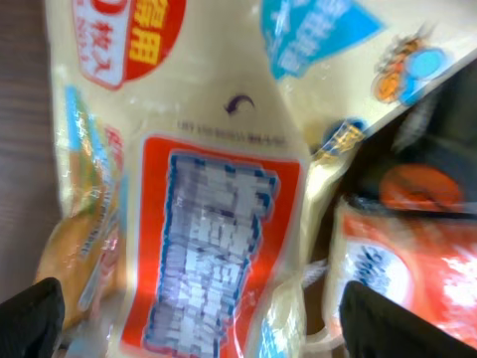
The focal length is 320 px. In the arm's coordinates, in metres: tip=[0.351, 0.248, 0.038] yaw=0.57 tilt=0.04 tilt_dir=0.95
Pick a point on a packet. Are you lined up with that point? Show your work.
Packet: pixel (438, 263)
Spot straight below the gripper: (199, 268)
Offset right in the picture ≈ 0.081 m
Offset up in the picture ≈ 0.000 m
Picture right, in the arm's axes = (cos(yaw), sin(yaw)) = (cos(0.57), sin(0.57)) = (0.842, 0.540)
Picture up, in the arm's axes = (-sin(yaw), cos(yaw)) = (-0.540, 0.842)
Move = offset right · picture right + offset up · picture up = 0.081 · (0.842, 0.540) + 0.000 · (-0.540, 0.842) = (0.068, 0.044) m
Target = tip + move = (0.351, 0.248) + (0.068, 0.044) = (0.419, 0.292) m
Length of the move = √(0.068² + 0.044²) = 0.081 m
Lined up (within 0.02 m)? 0.081 ≥ 0.02, so no
